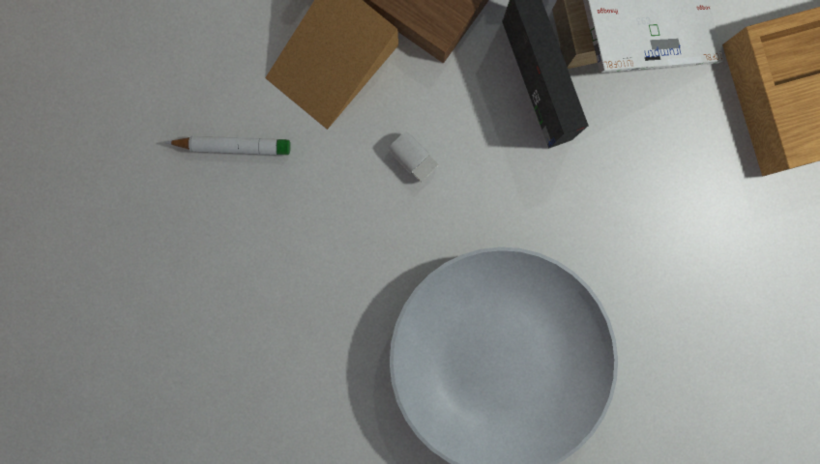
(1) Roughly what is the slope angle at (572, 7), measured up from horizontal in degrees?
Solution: 0
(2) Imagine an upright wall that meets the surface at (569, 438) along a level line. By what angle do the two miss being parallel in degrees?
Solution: 40
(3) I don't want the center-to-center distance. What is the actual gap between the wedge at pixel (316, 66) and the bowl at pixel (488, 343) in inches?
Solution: 6.1
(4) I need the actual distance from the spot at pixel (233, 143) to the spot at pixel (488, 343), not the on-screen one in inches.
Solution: 10.8
